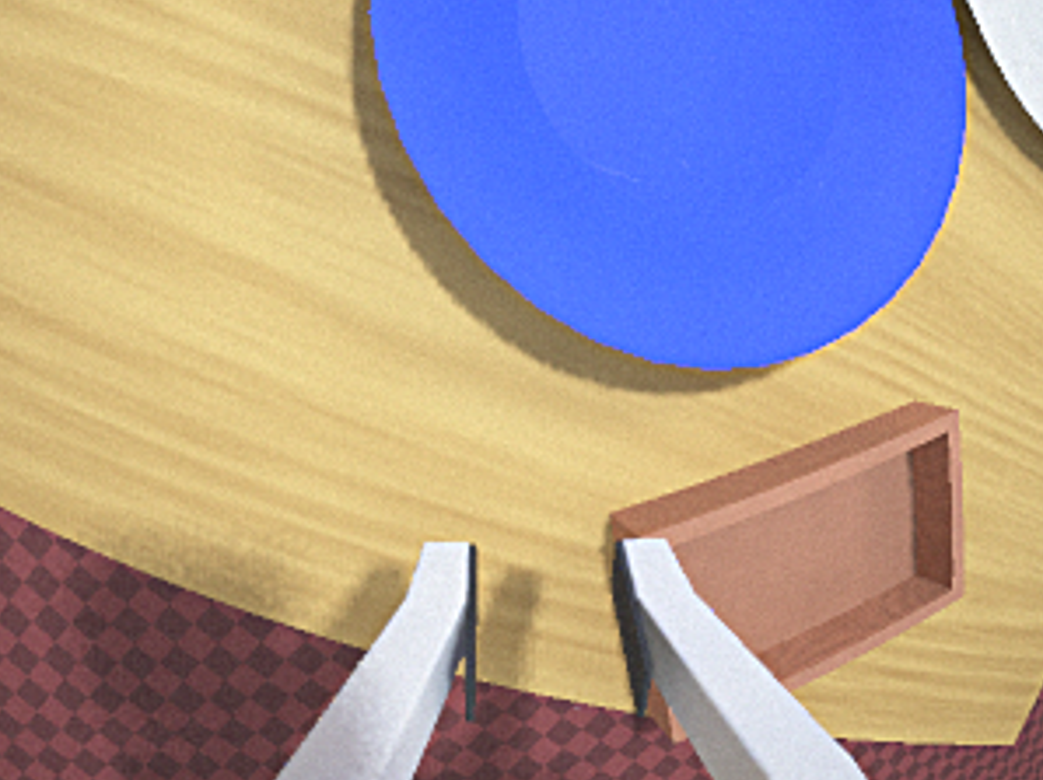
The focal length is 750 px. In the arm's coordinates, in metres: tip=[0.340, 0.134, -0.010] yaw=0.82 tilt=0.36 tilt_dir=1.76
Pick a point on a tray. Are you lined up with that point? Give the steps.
Tray: pixel (820, 547)
Where the gripper would land: (485, 491)
Gap right in the image ≈ 0.109 m
Gap up in the image ≈ -0.029 m
Image right, in the arm's axes = (cos(yaw), sin(yaw)) = (cos(0.82), sin(0.82)) = (0.682, 0.731)
Image up, in the arm's axes = (-sin(yaw), cos(yaw)) = (-0.731, 0.682)
Move = gap right · image right + gap up · image up = 0.109 · (0.682, 0.731) + (-0.029) · (-0.731, 0.682) = (0.096, 0.060) m
New position = tip + move = (0.340, 0.134) + (0.096, 0.060) = (0.436, 0.194) m
Length of the move = √(0.096² + 0.060²) = 0.113 m
Lined up (within 0.02 m)? 0.113 ≥ 0.02, so no
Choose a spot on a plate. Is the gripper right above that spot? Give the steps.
Plate: pixel (670, 50)
Where the gripper would land: (485, 491)
Gap right in the image ≈ 0.051 m
Gap up in the image ≈ 0.121 m
Image right, in the arm's axes = (cos(yaw), sin(yaw)) = (cos(0.82), sin(0.82)) = (0.682, 0.731)
Image up, in the arm's axes = (-sin(yaw), cos(yaw)) = (-0.731, 0.682)
Move = gap right · image right + gap up · image up = 0.051 · (0.682, 0.731) + 0.121 · (-0.731, 0.682) = (-0.054, 0.120) m
New position = tip + move = (0.340, 0.134) + (-0.054, 0.120) = (0.286, 0.254) m
Length of the move = √((-0.054)² + 0.120²) = 0.132 m
Lined up (within 0.02 m)? 0.132 ≥ 0.02, so no
